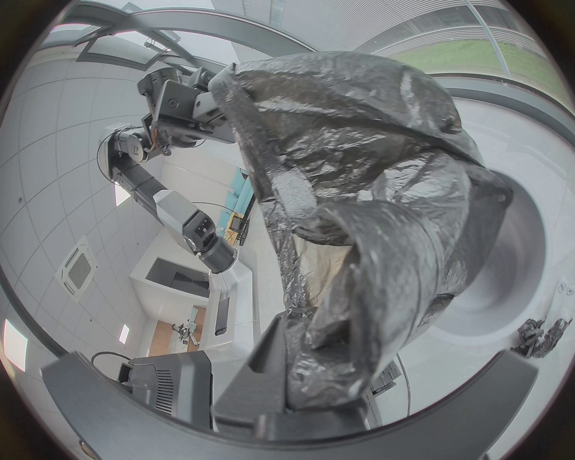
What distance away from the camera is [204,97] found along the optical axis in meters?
0.117

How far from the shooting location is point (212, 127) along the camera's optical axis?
0.153 m

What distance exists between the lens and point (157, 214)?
0.275m

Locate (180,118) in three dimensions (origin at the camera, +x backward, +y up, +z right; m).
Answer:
(-0.123, 0.121, -0.115)

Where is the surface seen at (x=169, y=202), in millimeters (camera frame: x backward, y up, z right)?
(-289, 63, -257)

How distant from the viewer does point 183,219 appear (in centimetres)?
30.3

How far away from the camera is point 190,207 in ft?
1.062

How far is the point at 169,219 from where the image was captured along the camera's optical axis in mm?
285

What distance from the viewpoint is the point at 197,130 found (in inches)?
5.75

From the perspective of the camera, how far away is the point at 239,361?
19.1 centimetres

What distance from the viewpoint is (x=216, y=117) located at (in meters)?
0.136
